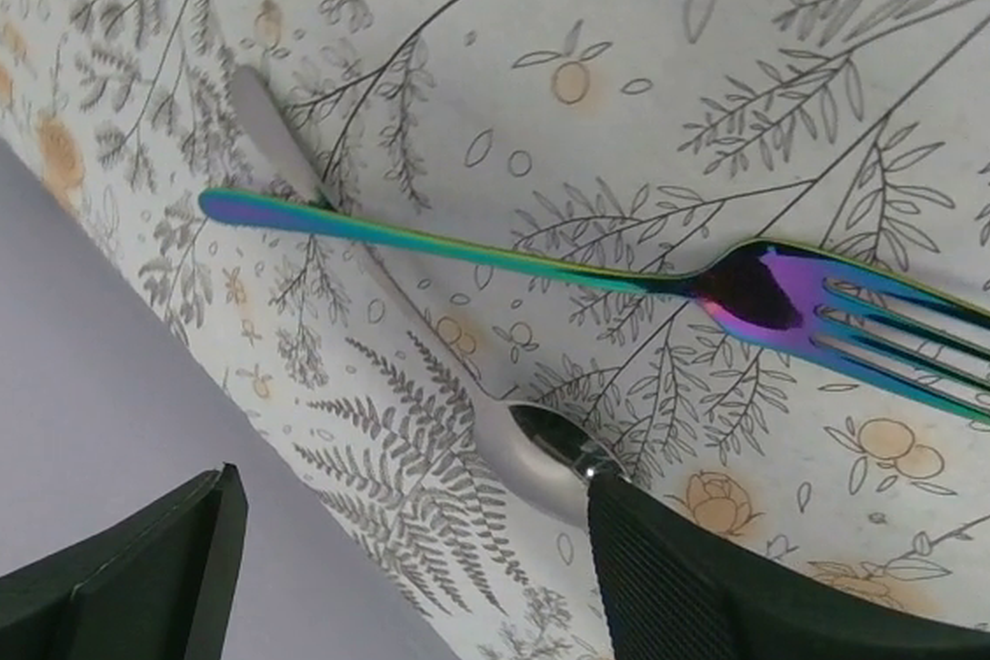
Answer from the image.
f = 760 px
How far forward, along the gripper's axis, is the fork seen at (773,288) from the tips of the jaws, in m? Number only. 0.028
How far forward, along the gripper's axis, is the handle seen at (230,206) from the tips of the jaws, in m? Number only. 0.104
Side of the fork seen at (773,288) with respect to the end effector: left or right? right
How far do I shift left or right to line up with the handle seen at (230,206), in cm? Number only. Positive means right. -5.5
